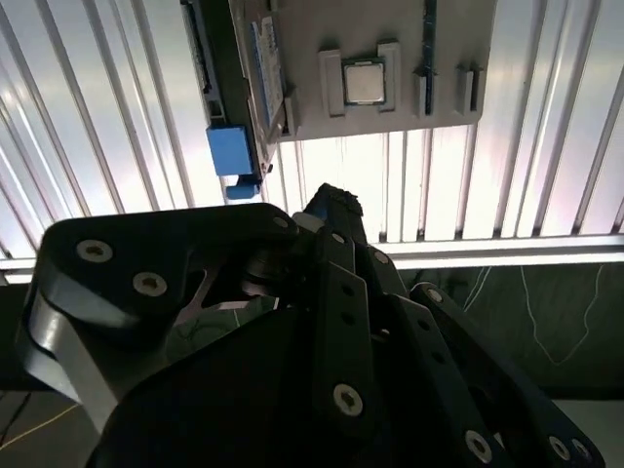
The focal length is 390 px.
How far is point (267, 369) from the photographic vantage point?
0.071m

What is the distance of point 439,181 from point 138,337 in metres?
0.356

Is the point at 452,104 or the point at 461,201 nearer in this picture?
the point at 452,104

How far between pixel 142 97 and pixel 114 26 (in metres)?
0.059

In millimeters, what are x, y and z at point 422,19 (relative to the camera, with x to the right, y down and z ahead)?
(88, -167, 300)

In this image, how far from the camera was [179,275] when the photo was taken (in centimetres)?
7.8

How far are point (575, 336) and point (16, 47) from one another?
196.7 cm

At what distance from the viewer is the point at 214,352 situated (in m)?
0.071

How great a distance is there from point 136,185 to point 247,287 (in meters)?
0.341

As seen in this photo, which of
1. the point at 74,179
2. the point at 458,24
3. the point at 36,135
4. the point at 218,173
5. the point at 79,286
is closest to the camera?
the point at 79,286

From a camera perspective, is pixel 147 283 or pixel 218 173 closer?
pixel 147 283

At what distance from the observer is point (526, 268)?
145.2cm

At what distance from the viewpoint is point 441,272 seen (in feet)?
4.811

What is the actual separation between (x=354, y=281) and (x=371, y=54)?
10.65 inches

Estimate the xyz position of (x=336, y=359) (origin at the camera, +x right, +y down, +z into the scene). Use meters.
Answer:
(0.005, 0.023, 0.071)

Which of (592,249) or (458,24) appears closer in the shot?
(458,24)

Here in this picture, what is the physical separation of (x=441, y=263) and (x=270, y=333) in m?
0.382

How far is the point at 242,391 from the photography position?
0.213 feet

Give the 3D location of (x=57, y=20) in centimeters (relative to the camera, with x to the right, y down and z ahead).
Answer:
(-21.2, -17.7, 32.1)

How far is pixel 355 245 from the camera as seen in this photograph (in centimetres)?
13.3

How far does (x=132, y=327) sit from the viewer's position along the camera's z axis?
67mm

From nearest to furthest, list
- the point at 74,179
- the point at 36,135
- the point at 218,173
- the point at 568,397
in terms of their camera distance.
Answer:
1. the point at 218,173
2. the point at 36,135
3. the point at 74,179
4. the point at 568,397

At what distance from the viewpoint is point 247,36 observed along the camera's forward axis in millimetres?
197
